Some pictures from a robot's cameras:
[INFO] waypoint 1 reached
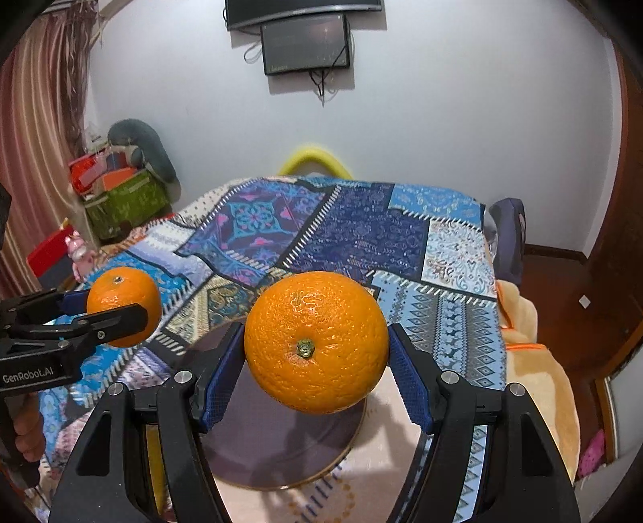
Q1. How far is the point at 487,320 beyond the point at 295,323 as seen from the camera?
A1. 16.5 cm

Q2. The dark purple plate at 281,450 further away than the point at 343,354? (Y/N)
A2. Y

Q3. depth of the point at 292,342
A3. 9.3 cm

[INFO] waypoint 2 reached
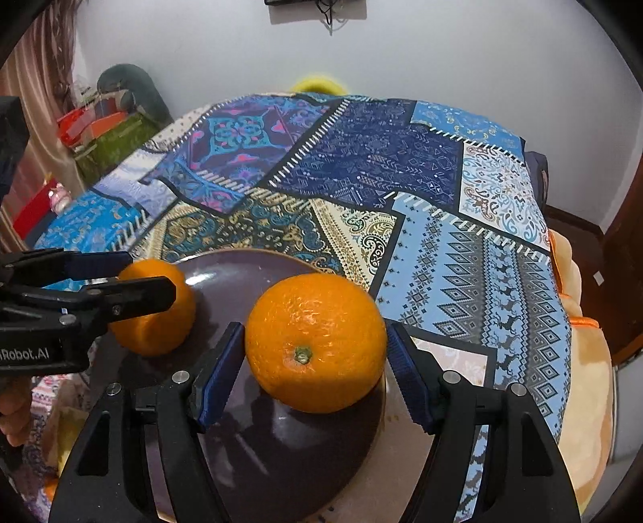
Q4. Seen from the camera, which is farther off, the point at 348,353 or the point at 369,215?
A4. The point at 369,215

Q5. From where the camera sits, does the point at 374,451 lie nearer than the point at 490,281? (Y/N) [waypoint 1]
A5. Y

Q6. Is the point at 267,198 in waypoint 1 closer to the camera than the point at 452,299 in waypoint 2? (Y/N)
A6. N

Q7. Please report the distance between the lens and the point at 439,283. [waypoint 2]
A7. 17.1 cm

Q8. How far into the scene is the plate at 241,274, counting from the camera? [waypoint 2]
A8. 17.4 cm

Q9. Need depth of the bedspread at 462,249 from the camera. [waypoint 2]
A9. 19.1 cm

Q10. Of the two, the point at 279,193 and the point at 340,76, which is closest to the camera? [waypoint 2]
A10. The point at 279,193

